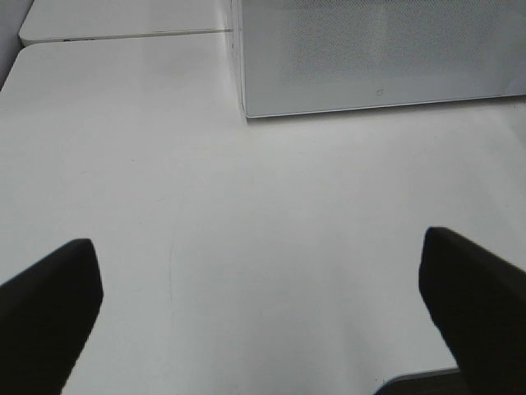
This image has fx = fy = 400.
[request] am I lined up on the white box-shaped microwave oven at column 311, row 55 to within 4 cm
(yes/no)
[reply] no
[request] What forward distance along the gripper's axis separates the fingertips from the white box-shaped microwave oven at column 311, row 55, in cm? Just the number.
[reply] 39.3
